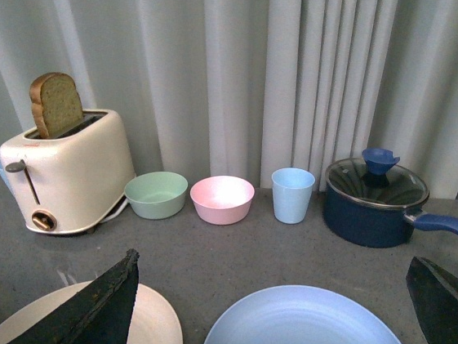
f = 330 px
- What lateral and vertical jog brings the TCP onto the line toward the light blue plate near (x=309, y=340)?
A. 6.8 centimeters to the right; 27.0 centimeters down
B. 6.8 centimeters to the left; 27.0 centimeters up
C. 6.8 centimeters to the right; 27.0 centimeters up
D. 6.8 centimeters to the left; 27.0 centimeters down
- A
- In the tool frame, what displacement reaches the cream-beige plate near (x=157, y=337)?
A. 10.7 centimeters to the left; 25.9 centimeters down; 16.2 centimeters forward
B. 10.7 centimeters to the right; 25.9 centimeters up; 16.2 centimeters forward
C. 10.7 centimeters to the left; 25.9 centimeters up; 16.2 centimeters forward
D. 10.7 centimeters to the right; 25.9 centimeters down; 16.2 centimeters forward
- A
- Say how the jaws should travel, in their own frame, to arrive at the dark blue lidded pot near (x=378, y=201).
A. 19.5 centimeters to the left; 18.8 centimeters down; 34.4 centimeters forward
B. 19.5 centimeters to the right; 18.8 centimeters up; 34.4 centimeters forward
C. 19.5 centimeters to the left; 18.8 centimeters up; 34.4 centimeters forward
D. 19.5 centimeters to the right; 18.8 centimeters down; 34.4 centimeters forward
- D
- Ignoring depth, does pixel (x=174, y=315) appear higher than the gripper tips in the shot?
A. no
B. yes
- A
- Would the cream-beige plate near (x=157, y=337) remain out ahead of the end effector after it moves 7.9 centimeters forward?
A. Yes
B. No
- A
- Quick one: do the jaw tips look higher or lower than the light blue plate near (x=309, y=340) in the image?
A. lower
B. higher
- B
